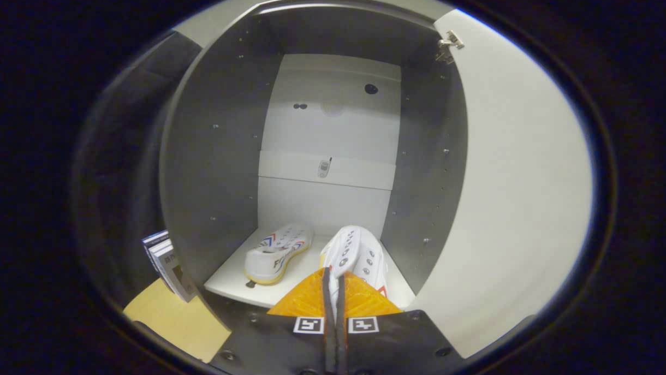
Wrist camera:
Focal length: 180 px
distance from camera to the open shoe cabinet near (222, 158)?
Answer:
26.2 cm
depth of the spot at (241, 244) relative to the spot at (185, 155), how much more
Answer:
17.6 cm
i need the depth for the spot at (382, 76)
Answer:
40.7 cm
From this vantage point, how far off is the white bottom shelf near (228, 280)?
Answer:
21.3 cm
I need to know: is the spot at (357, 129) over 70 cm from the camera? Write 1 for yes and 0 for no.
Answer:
0
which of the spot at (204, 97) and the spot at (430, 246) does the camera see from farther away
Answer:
the spot at (430, 246)
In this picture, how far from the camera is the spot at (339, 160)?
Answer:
43.9 cm
